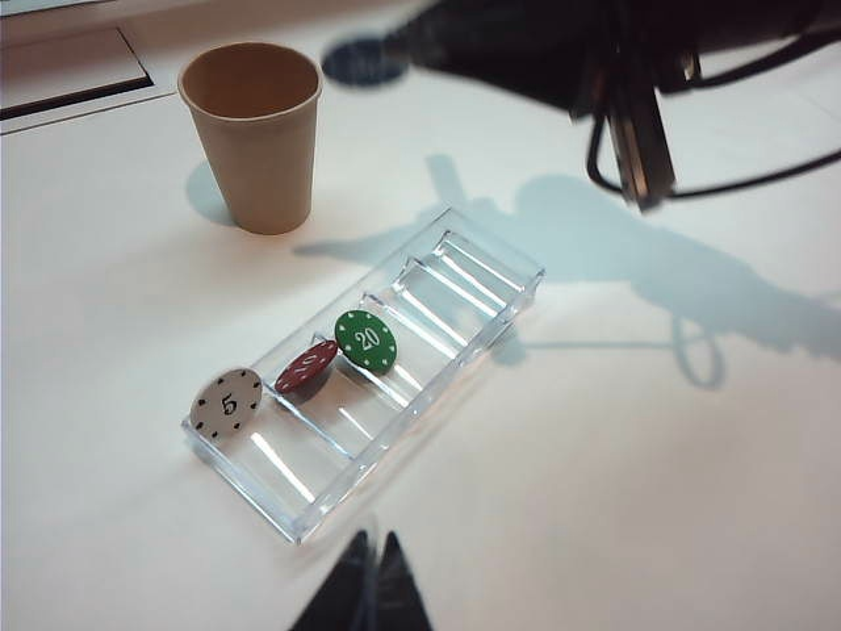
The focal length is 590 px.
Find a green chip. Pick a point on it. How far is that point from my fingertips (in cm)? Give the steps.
Where the fingertips would meet: at (373, 556), depth ≈ 9.5 cm
Green chip: at (363, 335), depth ≈ 32.6 cm
Ahead = object depth - fingertip depth = 32.6 - 9.5 = 23.1 cm
Right of the fingertips ≈ -2.8 cm
Down from the fingertips ≈ -2.8 cm
Straight-line distance = √(ahead² + right² + down²) = √(23.1² + (-2.8)² + (-2.8)²) = 23.4 cm
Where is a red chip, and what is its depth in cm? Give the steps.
Pixel: (310, 362)
Edges: (275, 387), (337, 345)
Apparent size = √((337 - 275)² + (387 - 345)²) = 75 px
Physical size ≈ 3.7 cm
Depth = focal length · physical size / apparent size = 590 · 3.7 / 75 = 29.1 cm
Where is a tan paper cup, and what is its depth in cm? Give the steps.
Pixel: (250, 92)
Edges: (237, 223), (254, 42)
Apparent size = √((254 - 237)² + (223 - 42)²) = 182 px
Physical size ≈ 10.6 cm
Depth = focal length · physical size / apparent size = 590 · 10.6 / 182 = 34.4 cm
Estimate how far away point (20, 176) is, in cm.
39.0
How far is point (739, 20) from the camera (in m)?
0.213
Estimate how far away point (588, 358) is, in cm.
35.4
